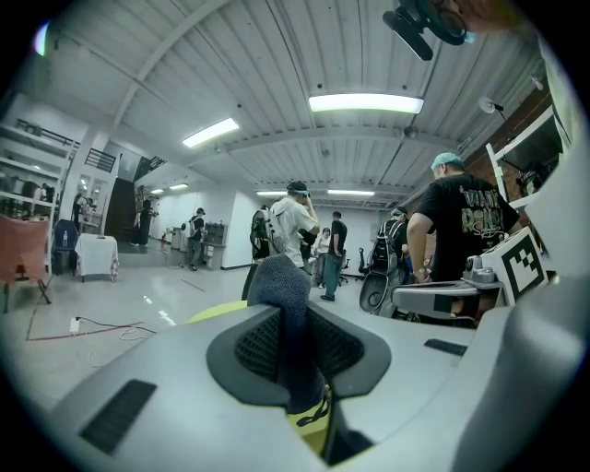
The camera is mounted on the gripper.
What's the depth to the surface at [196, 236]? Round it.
Around 3.3 m
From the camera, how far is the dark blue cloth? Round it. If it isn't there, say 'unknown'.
Around 0.1 m
